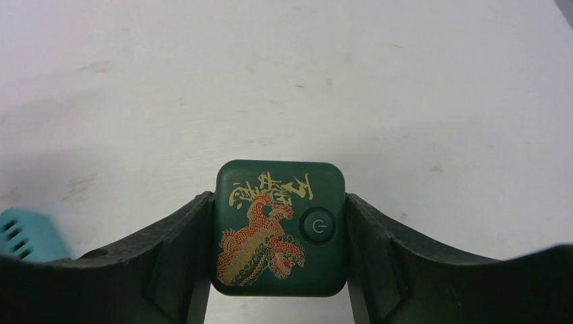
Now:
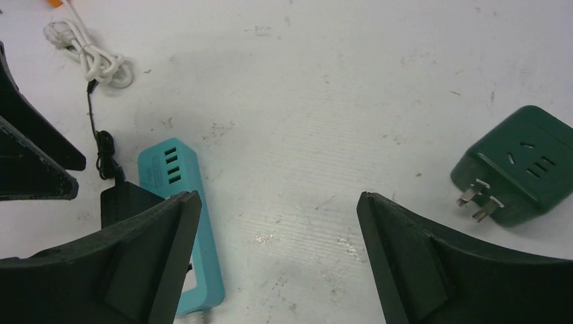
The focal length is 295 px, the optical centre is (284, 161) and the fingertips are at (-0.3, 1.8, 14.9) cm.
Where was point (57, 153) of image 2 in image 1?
out of view
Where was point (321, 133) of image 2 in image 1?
[191, 157]
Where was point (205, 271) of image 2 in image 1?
out of view
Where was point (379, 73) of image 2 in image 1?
[231, 84]
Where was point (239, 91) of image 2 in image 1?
[92, 136]
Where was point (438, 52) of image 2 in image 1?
[276, 53]
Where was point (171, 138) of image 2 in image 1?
[7, 210]
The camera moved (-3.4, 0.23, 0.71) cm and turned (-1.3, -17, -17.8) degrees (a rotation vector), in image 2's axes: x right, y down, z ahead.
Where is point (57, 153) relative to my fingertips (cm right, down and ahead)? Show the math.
Same point in image 1: out of view, so can't triangulate
Depth ≈ 25.8 cm
Right of the camera ≈ -20.2 cm
Down from the camera ≈ -0.7 cm
Offset = (right, down, depth) - fingertips = (-20.2, -0.7, 25.8) - (-0.3, 1.8, 14.9) = (-19.9, -2.5, 10.9) cm
If I closed now, would that point be between the fingertips? no
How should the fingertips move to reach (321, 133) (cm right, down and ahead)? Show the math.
Same point in image 1: (191, 157)
Lens distortion: small
Corrected for the turn = (191, 157) rotated by (1.3, 17, 17.8) degrees = (286, 137)
Disparity in x = 286 - 321 = -35 px
Pixels from centre = 286 - 284 = 2 px
Depth = (focal length * move right - pixels from centre * move ahead) / disparity = (295 * (-3.4) - 2 * 0.71) / (-35) = (-1003 - 1.42) / (-35) = -1004.42 / (-35) = 28.7 cm
Right of the camera = (x - centre x) * depth / focal length = (321 - 284) * 28.7 / 295 = 3.6 cm
Down from the camera = (y - centre y) * depth / focal length = (133 - 161) * 28.7 / 295 = -2.7 cm
Offset = (right, down, depth) - fingertips = (3.6, -2.7, 28.7) - (-0.3, 1.8, 14.9) = (3.9, -4.5, 13.8) cm
If I closed now, would that point be between the fingertips? no
